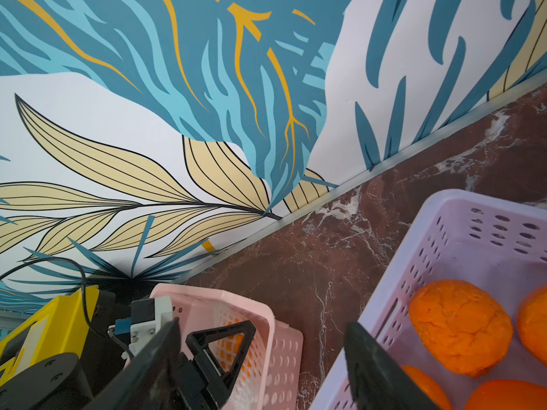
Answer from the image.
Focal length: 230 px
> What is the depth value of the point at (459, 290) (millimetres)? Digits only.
187
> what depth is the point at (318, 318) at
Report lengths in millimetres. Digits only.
294
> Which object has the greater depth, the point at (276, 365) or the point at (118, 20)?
point at (276, 365)
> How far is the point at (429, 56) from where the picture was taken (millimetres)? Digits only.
264
